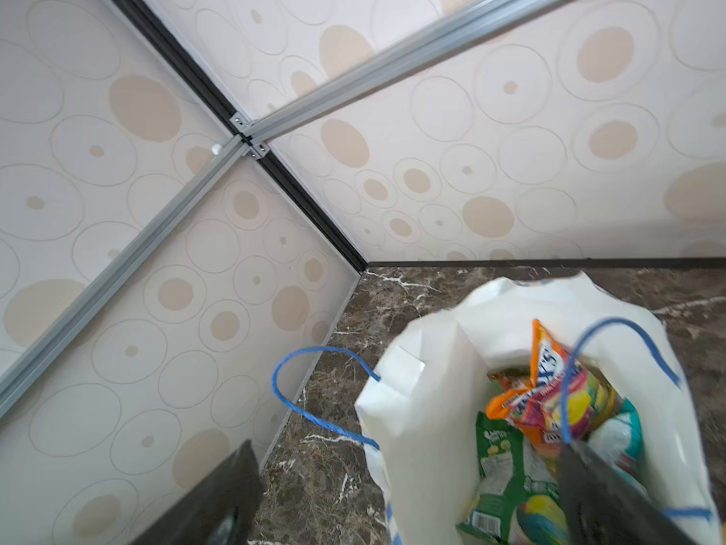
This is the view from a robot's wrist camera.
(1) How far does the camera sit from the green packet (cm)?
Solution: 37.2cm.
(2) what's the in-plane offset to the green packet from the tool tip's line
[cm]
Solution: Right 12.0cm and down 30.6cm.
